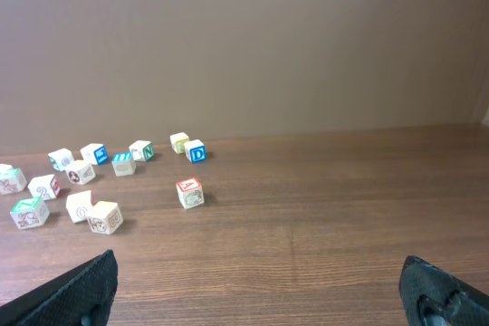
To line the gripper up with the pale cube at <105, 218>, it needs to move 0.20 meters left.
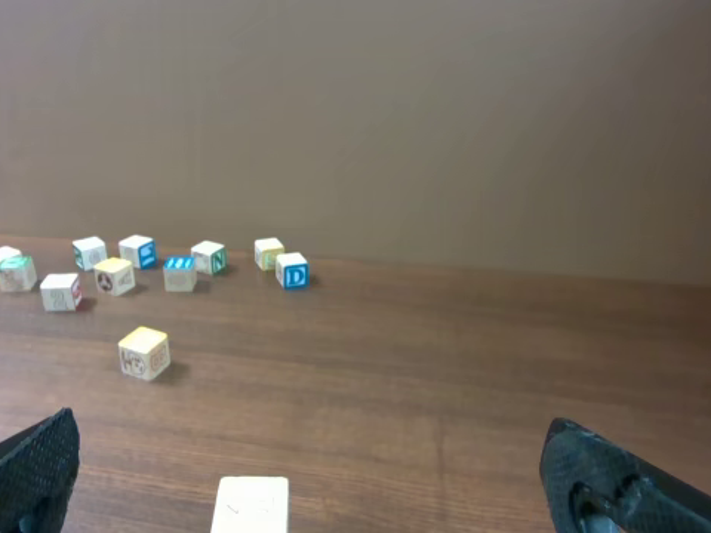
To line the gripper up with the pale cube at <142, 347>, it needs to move 0.14 meters left.
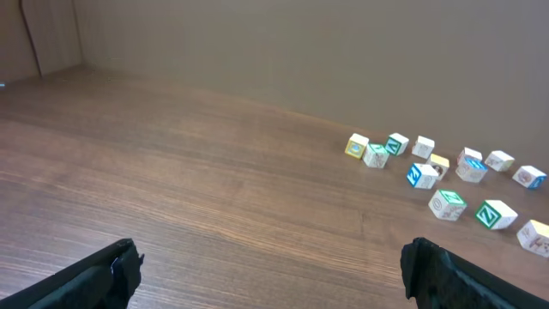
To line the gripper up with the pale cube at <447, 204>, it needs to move 0.24 meters right.
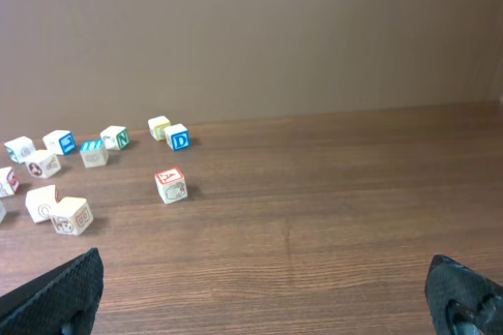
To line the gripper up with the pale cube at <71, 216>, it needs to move 0.21 meters left.
